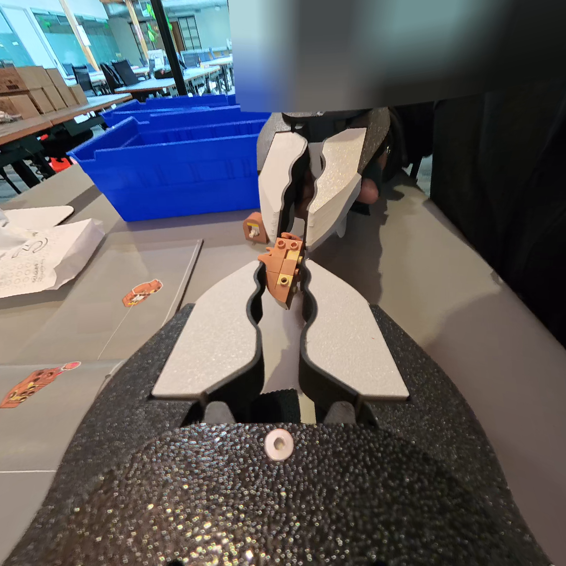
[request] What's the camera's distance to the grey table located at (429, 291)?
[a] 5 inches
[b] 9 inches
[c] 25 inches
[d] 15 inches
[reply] b
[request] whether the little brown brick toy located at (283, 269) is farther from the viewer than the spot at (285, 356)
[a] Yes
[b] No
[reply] b
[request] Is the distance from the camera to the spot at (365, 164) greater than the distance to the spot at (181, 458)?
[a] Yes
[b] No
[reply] a
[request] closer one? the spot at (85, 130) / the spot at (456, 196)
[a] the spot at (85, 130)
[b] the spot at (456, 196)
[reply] b
